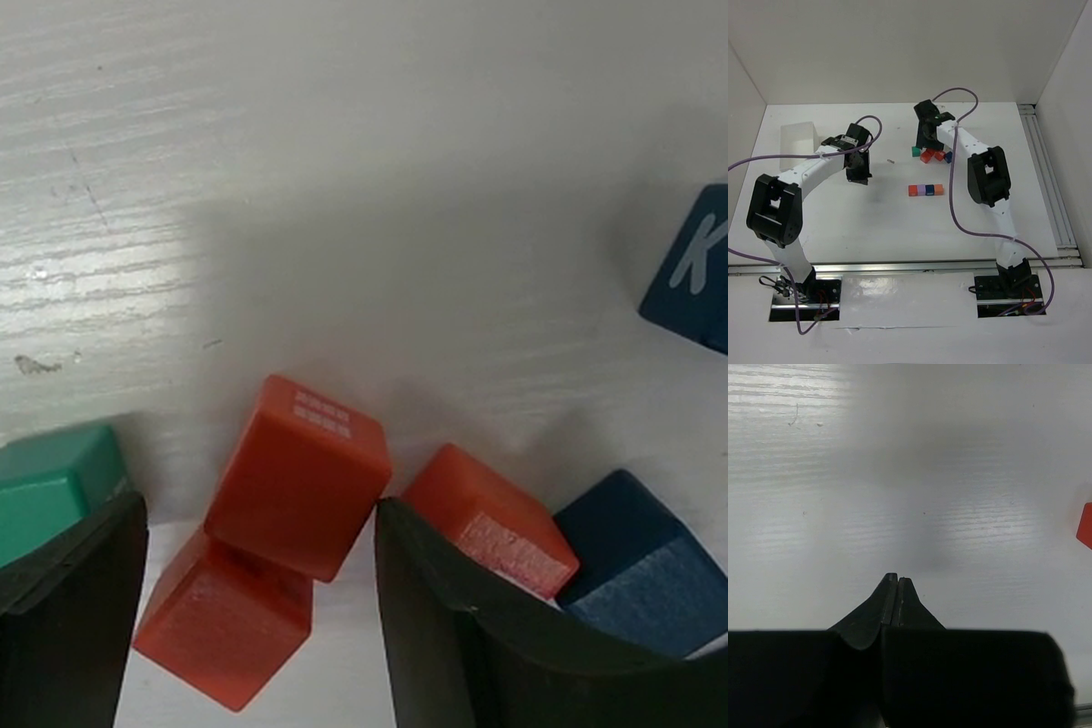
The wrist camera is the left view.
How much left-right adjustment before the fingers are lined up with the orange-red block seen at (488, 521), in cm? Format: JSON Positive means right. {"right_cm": 4.6}
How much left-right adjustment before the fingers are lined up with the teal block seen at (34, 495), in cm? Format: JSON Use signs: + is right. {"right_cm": -4.6}
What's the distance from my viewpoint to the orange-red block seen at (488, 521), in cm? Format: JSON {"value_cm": 14.2}
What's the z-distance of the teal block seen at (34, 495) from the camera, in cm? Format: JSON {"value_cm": 14.5}
